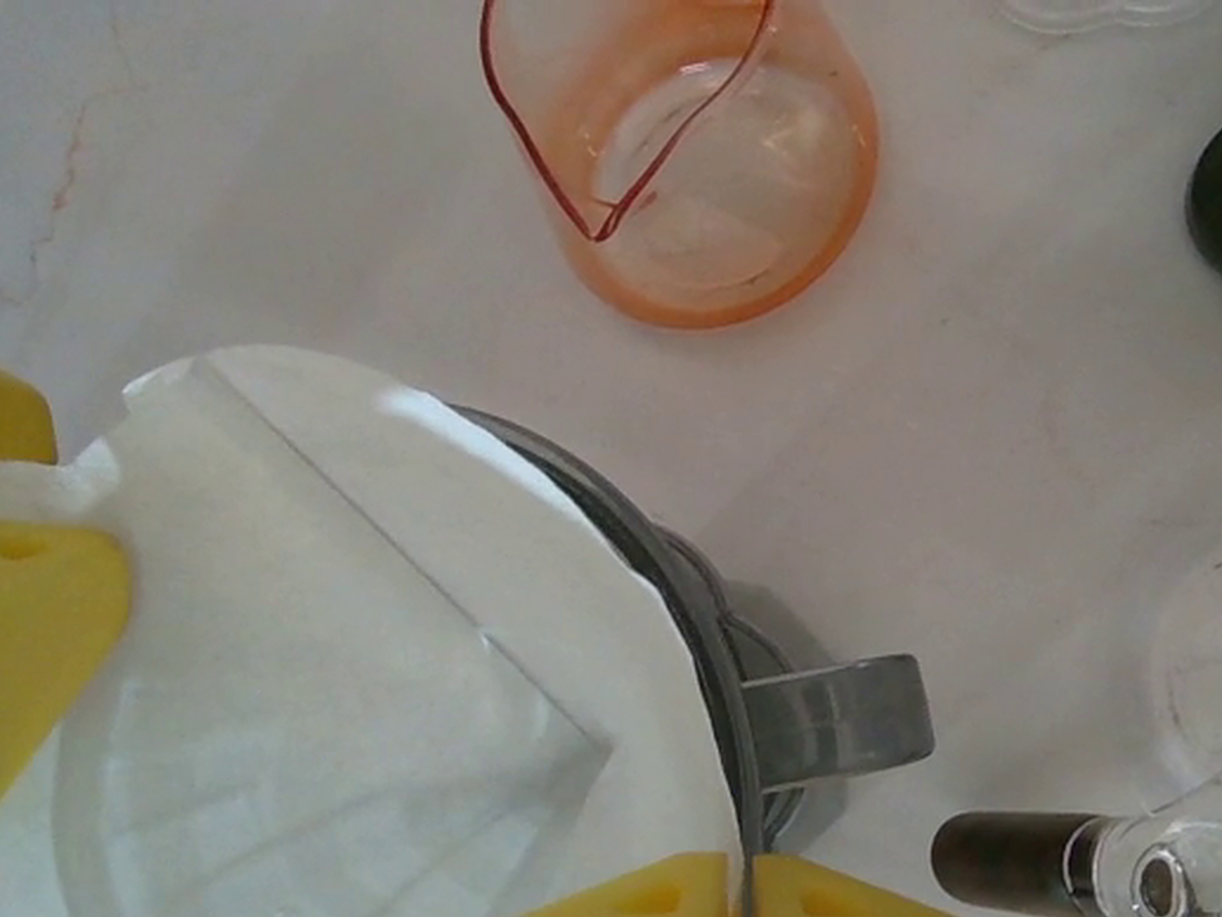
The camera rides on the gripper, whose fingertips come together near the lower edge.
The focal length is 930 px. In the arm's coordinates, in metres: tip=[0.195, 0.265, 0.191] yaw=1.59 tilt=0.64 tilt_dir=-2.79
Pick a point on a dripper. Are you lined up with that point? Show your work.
Dripper: pixel (840, 722)
Where the gripper would land, going straight down: (887, 764)
Error right in the image ≈ 0.007 m, ignoring height (the point only appears left of the landing spot because of the viewpoint)
Error up in the image ≈ 0.017 m
Image right, in the arm's axes = (cos(yaw), sin(yaw)) = (cos(1.59), sin(1.59)) = (-0.019, 1.000)
Image up, in the arm's axes = (-sin(yaw), cos(yaw)) = (-1.000, -0.019)
Move = error right × image right + error up × image up = 0.007 × (-0.019, 1.000) + 0.017 × (-1.000, -0.019) = (-0.017, 0.007) m
Target = tip + move = (0.195, 0.265) + (-0.017, 0.007) = (0.178, 0.272) m
Length of the move = √((-0.017)² + 0.007²) = 0.018 m
Lined up (within 0.02 m)? 0.018 < 0.02, so yes
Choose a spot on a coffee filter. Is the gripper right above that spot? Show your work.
Coffee filter: pixel (332, 710)
Where the gripper would land, going straight down: (887, 764)
Error right in the image ≈ -0.065 m
Error up in the image ≈ 0.018 m
Image right, in the arm's axes = (cos(yaw), sin(yaw)) = (cos(1.59), sin(1.59)) = (-0.019, 1.000)
Image up, in the arm's axes = (-sin(yaw), cos(yaw)) = (-1.000, -0.019)
Move = error right × image right + error up × image up = -0.065 × (-0.019, 1.000) + 0.018 × (-1.000, -0.019) = (-0.017, -0.065) m
Target = tip + move = (0.195, 0.265) + (-0.017, -0.065) = (0.178, 0.200) m
Length of the move = √((-0.017)² + (-0.065)²) = 0.067 m
Lined up (within 0.02 m)? 0.067 ≥ 0.02, so no
